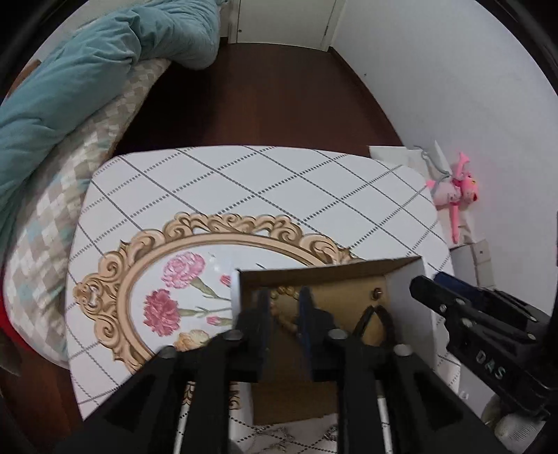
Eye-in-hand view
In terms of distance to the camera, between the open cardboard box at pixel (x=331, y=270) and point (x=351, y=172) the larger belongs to point (x=351, y=172).
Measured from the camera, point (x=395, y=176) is 30.5 centimetres away.
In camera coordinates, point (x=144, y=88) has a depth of 35.8 centimetres.
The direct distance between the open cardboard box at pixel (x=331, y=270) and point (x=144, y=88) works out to 58.6 centimetres.
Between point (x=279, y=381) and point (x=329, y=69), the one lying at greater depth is point (x=329, y=69).
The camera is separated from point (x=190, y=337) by 18.3 centimetres.
